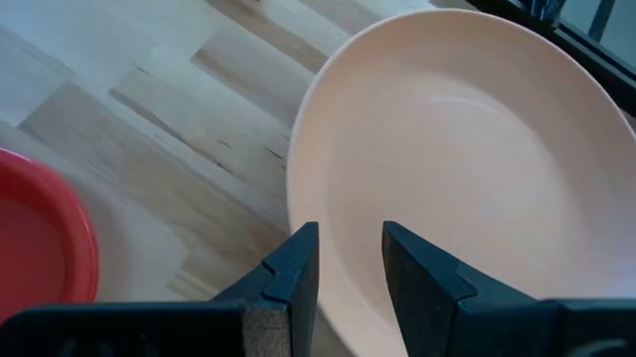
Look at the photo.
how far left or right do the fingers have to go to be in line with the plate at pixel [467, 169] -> right by 3.6 in
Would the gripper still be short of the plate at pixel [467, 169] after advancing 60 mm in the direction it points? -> yes
